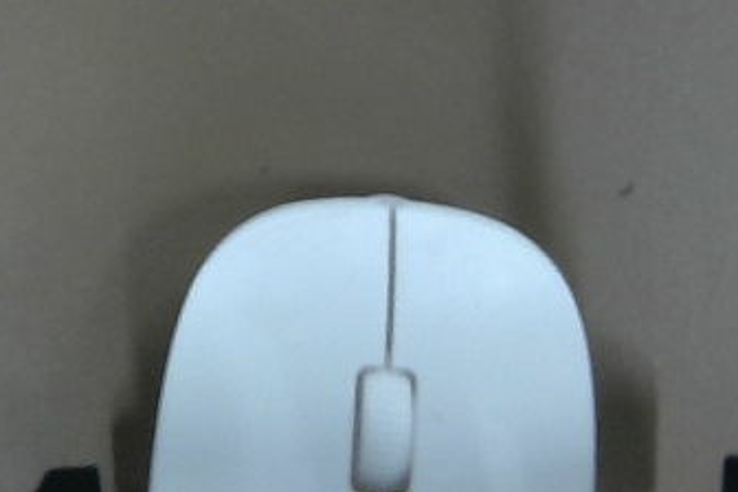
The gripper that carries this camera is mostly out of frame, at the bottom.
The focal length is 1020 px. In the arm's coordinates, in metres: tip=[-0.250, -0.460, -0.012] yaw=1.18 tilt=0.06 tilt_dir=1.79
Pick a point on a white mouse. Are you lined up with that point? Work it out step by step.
White mouse: at (370, 449)
Spot straight below the gripper: (404, 484)
Offset right in the picture ≈ -0.008 m
Offset up in the picture ≈ 0.017 m
Picture right, in the arm's axes = (cos(yaw), sin(yaw)) = (cos(1.18), sin(1.18)) = (0.381, 0.925)
Picture up, in the arm's axes = (-sin(yaw), cos(yaw)) = (-0.925, 0.381)
Move = offset right · picture right + offset up · picture up = -0.008 · (0.381, 0.925) + 0.017 · (-0.925, 0.381) = (-0.019, -0.001) m
Target = tip + move = (-0.250, -0.460) + (-0.019, -0.001) = (-0.269, -0.461) m
Distance to move = √((-0.019)² + (-0.001)²) = 0.019 m
Lined up (within 0.02 m)? 0.019 < 0.02, so yes
